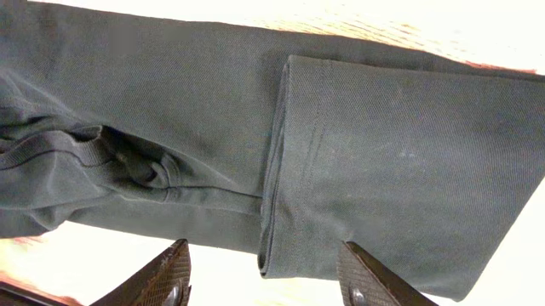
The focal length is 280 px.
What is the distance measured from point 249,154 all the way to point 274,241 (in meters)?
0.06

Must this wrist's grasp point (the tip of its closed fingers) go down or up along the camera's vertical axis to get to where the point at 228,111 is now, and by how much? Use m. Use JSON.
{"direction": "up", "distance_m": 0.060}

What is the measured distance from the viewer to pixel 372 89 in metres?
0.14

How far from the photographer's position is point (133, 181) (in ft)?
0.59

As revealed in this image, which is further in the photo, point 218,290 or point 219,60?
point 218,290

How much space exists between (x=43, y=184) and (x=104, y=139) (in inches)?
3.80

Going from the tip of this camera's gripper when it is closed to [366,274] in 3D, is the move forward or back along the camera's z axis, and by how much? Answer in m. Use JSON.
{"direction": "back", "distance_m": 0.024}

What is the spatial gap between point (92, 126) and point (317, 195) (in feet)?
0.52

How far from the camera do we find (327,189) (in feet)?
0.57

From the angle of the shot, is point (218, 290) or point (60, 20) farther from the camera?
point (218, 290)

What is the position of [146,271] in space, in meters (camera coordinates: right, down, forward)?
(-0.031, 0.030, 0.068)

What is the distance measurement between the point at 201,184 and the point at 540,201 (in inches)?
9.00

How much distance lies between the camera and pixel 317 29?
6.47 inches

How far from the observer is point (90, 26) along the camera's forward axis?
7.09 inches

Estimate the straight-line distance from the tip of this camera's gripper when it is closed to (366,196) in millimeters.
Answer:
101

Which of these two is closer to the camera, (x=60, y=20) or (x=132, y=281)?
(x=132, y=281)

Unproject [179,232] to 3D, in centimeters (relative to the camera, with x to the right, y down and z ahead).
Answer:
(-7.6, 6.8, 23.2)

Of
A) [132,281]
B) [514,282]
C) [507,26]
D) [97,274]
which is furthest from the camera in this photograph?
[97,274]

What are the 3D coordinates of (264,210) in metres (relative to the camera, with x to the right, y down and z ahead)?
(-0.004, 0.040, 0.188)

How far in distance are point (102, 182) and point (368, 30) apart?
0.18 m

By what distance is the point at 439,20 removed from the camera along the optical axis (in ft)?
0.50

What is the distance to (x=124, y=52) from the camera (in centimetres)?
17.7

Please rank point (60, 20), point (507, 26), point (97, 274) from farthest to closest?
point (97, 274), point (60, 20), point (507, 26)

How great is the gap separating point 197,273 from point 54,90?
0.18m

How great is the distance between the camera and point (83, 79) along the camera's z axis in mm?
178

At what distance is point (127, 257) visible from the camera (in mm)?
260

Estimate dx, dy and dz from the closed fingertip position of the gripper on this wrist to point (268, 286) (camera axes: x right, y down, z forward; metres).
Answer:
(-0.001, 0.086, 0.150)
